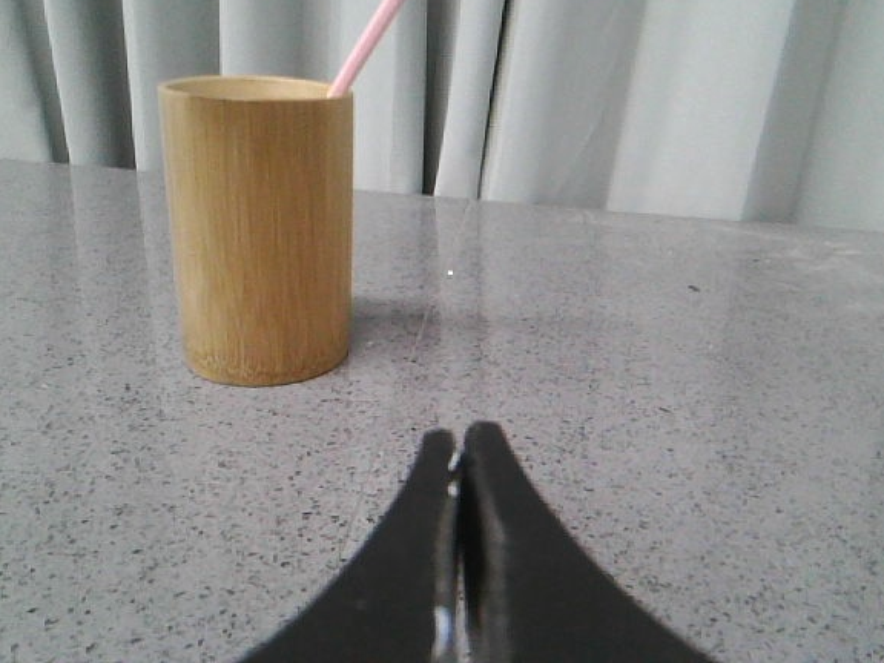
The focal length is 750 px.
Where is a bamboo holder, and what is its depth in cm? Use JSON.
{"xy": [258, 148], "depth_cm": 30.3}
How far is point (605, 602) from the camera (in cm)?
6.9
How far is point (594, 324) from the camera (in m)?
0.43
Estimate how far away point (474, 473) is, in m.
0.10
